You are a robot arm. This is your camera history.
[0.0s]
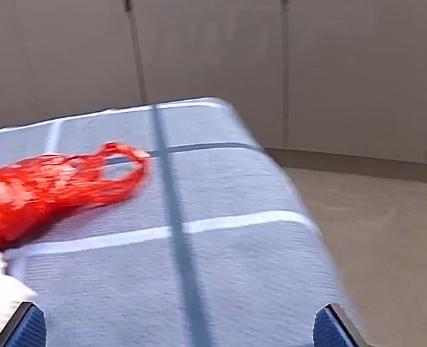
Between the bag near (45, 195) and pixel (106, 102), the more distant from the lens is pixel (106, 102).
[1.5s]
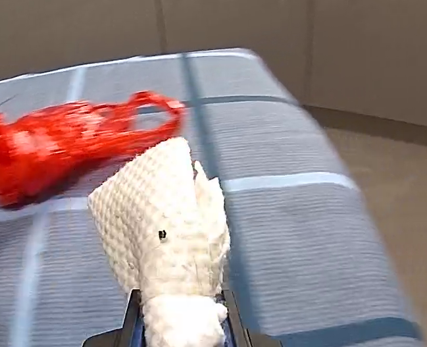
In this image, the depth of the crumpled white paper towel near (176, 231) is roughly 11.0 centimeters.
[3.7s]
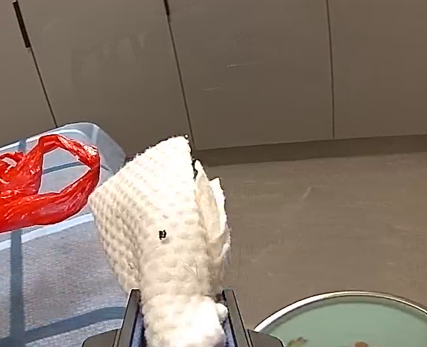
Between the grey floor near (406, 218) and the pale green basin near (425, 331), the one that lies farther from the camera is the grey floor.
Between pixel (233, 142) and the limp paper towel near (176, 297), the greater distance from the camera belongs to pixel (233, 142).
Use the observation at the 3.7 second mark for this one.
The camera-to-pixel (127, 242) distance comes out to 12.7 centimeters.
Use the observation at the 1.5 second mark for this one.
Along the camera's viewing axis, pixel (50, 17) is 120.1 centimeters out.
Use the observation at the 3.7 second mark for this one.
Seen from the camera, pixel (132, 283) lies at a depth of 12.4 centimeters.
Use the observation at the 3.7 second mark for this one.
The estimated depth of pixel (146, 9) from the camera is 102.1 centimeters.
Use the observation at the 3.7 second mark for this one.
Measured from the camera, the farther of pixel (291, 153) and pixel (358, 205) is pixel (291, 153).
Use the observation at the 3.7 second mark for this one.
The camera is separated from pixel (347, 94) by 111.4 centimeters.
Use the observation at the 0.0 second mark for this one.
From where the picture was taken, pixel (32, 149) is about 36.3 centimeters away.
